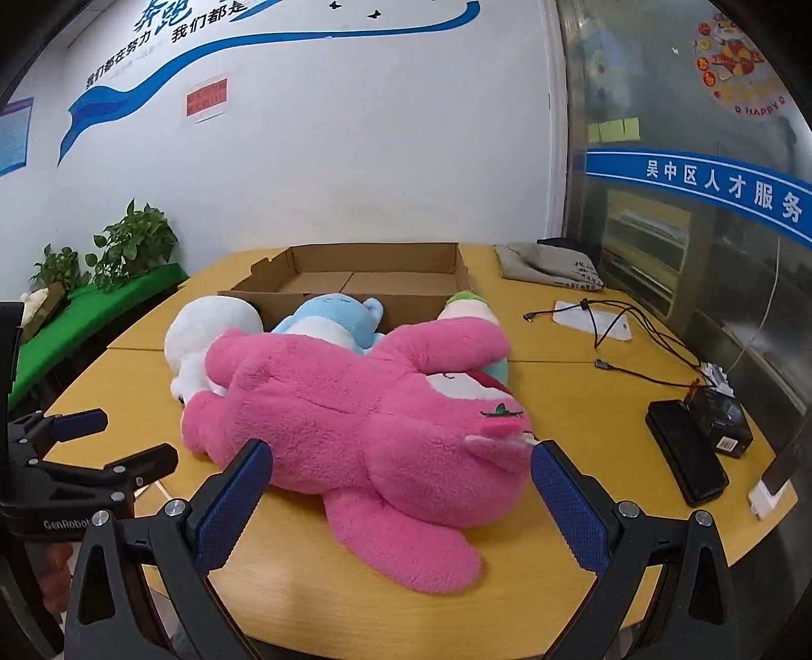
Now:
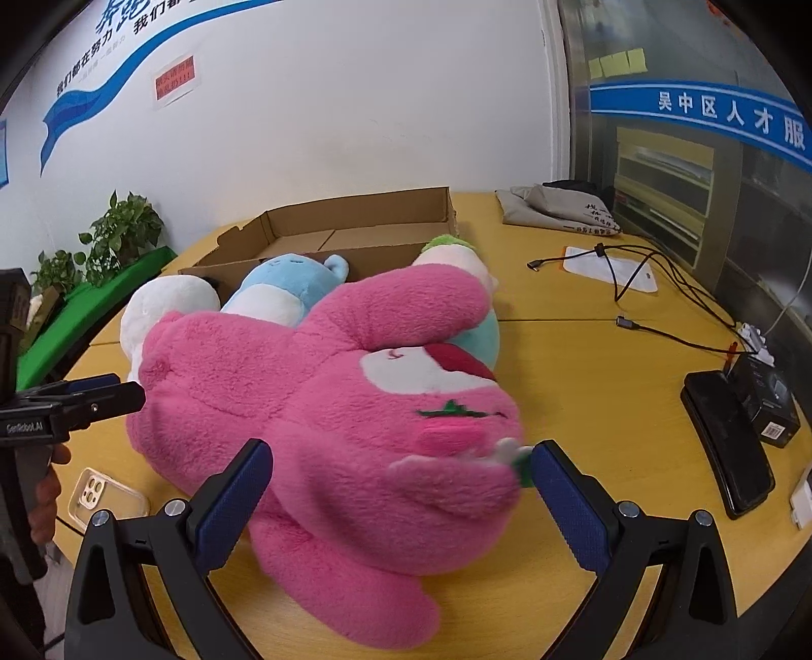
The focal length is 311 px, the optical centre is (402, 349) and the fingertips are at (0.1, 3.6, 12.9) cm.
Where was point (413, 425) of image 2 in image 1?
[474, 418]
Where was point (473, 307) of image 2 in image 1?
[499, 348]
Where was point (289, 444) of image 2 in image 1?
[390, 428]
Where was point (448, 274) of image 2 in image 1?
[483, 325]
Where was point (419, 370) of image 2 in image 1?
[469, 386]
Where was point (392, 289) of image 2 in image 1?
[443, 333]
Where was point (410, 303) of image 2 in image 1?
[457, 343]
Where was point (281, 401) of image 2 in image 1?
[375, 402]
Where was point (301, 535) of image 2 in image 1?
[377, 504]
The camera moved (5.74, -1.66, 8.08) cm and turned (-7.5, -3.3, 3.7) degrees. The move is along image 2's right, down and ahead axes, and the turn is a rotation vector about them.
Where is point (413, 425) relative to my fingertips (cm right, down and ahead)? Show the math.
Match in image 1: (474, 418)
Lens distortion: small
Without the rotation = (474, 418) rotated by (7.5, 3.3, -3.7) degrees = (495, 372)
Shift in x = 495 - 413 = 82 px
Pixels from centre = 495 - 402 = 93 px
Depth = (focal length · move right - pixels from centre · move ahead) / shift = (311 · 5.74 - 93 · 8.08) / 82 = (1785.14 - 751.44) / 82 = 1033.7 / 82 = 12.6 cm
Right of the camera = (x - centre x) · depth / focal length = (413 - 402) · 12.6 / 311 = 0.4 cm
Down from the camera = (y - centre y) · depth / focal length = (425 - 349) · 12.6 / 311 = 3.1 cm
From the fingertips = (right, down, depth) - fingertips = (0.4, 3.1, 12.6) - (0.1, 3.6, 12.9) = (0.3, -0.5, -0.3) cm
Is that point where the fingertips would close? yes
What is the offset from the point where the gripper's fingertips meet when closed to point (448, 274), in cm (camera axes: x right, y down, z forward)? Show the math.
Match in image 1: (483, 325)
Lens distortion: small
Without the rotation = (483, 325) rotated by (7.5, 3.3, -3.7) degrees = (501, 277)
Shift in x = 501 - 448 = 53 px
Pixels from centre = 501 - 402 = 99 px
Depth = (focal length · move right - pixels from centre · move ahead) / shift = (311 · 5.74 - 99 · 8.08) / 53 = (1785.14 - 799.92) / 53 = 985.22 / 53 = 18.6 cm
Right of the camera ≈ 2.9 cm
Down from the camera ≈ -4.6 cm
From the fingertips = (right, down, depth) - fingertips = (2.9, -4.6, 18.6) - (0.1, 3.6, 12.9) = (2.8, -8.2, 5.7) cm
Is that point where the fingertips would close? no
